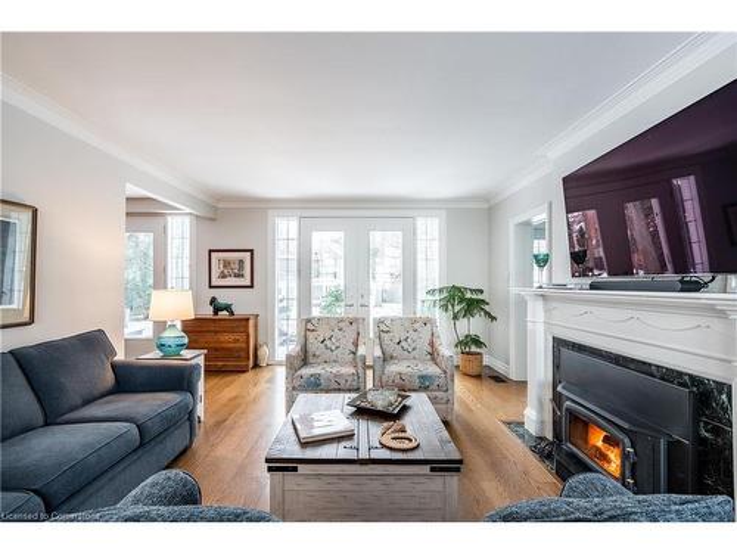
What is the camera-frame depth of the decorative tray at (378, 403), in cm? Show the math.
Edge pixels: (346, 404), (410, 395)
Real size across the line of sight ≈ 39.3 cm
Apparent size = √((410 − 346)² + (404 − 395)²) = 65 px
Focal length ≈ 370 px
Distance from the camera = focal length × real size / apparent size = 370 × 39.3 / 65 = 223.7 cm
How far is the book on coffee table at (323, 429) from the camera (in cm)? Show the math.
Edge pixels: (294, 429), (353, 421)
Real size across the line of sight ≈ 31.3 cm
Apparent size = √((353 − 294)² + (429 − 421)²) = 60 px
Distance from the camera = focal length × real size / apparent size = 370 × 31.3 / 60 = 193.0 cm
